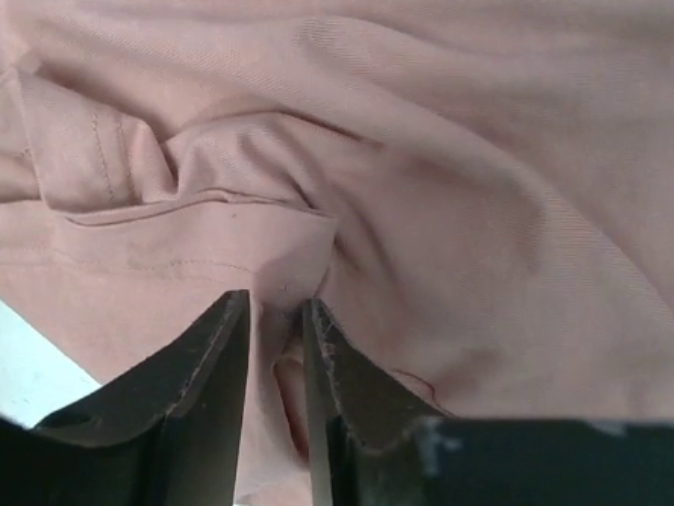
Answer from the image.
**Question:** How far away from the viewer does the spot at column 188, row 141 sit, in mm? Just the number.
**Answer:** 164

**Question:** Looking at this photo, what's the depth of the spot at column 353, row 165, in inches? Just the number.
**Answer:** 6.3

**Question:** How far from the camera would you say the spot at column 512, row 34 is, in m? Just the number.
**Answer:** 0.143

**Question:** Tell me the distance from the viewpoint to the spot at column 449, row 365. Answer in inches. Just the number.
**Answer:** 6.6

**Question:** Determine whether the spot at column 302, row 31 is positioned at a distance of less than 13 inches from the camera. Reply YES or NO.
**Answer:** YES

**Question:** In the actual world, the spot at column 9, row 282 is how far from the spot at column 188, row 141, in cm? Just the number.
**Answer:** 9.0

